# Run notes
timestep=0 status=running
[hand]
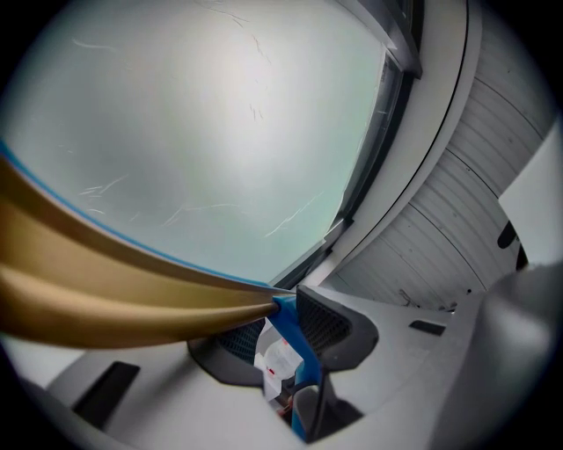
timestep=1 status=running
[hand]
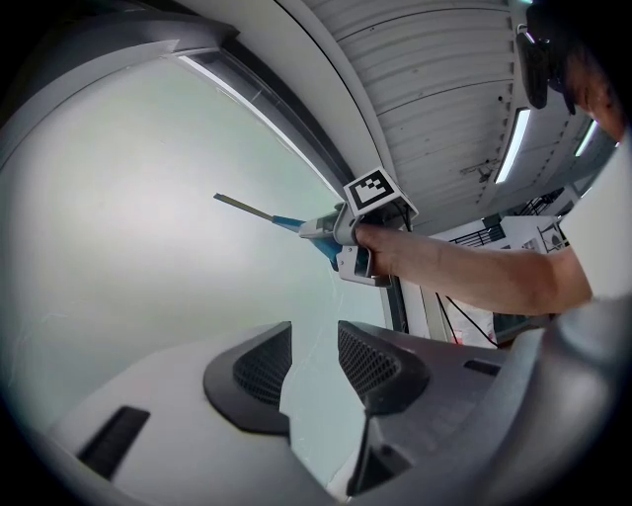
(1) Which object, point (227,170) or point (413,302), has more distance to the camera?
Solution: I think point (413,302).
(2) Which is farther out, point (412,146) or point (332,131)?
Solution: I think point (412,146).
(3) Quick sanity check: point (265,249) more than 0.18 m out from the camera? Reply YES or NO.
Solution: YES
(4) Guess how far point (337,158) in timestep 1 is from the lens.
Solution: Its depth is about 1.138 m.
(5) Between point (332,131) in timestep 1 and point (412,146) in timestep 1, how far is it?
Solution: About 1.044 m.
